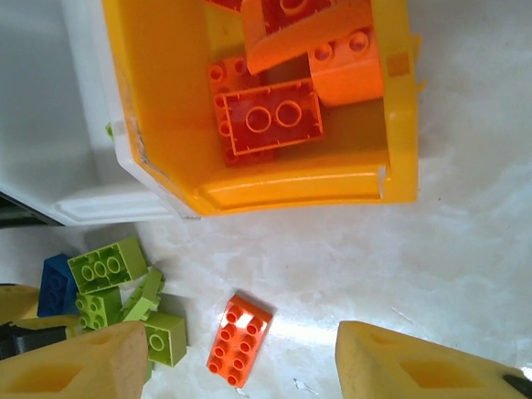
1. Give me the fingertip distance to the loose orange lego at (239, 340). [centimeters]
17.0 cm
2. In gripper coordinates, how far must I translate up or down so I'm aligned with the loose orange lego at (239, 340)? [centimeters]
down: 12.4 cm
